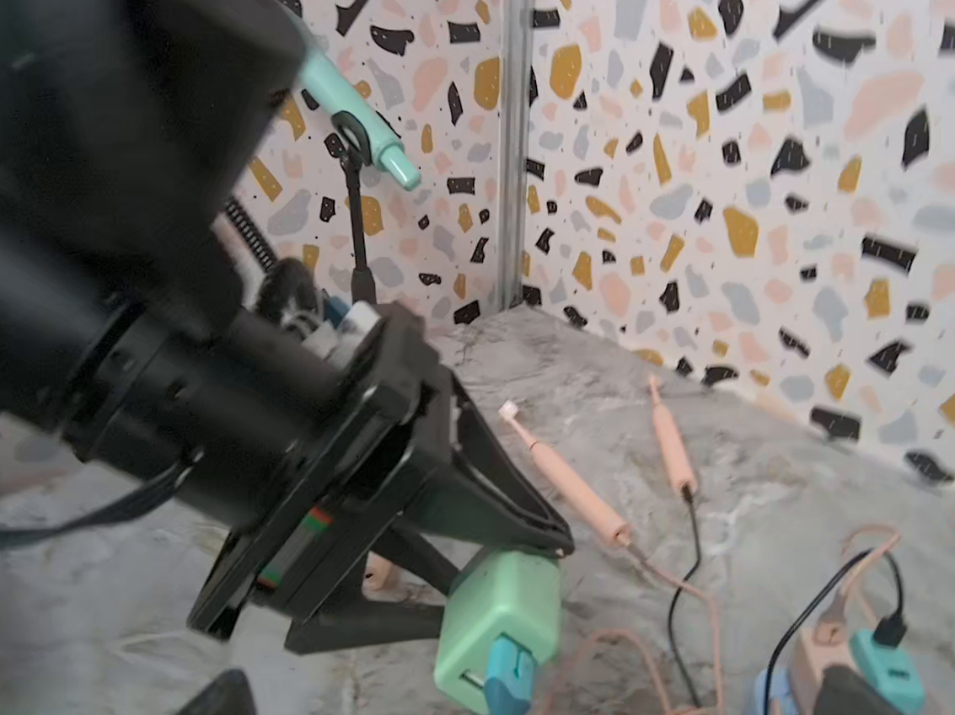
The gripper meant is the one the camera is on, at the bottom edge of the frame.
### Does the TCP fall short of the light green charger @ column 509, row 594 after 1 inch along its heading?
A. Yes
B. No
A. Yes

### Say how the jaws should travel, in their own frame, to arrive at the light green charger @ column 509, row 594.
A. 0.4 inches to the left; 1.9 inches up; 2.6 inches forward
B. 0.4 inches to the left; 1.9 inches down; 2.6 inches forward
B. 0.4 inches to the left; 1.9 inches down; 2.6 inches forward

